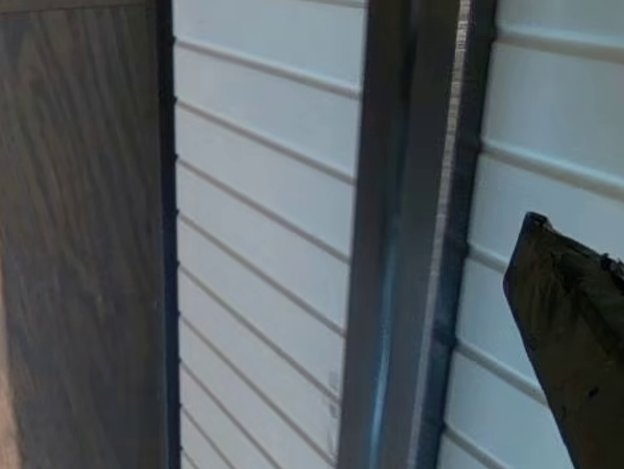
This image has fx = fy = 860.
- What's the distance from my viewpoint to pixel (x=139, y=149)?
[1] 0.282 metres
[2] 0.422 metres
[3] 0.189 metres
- 2
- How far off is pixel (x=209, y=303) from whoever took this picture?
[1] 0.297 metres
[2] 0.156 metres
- 1
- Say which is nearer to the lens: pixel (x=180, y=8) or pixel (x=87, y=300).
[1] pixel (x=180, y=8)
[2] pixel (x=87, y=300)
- 1
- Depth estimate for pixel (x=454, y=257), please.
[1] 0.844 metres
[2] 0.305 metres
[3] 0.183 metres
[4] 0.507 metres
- 3
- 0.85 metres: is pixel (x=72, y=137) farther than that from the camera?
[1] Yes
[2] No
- 2
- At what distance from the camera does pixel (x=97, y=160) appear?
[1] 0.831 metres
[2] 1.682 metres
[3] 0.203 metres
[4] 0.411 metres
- 4
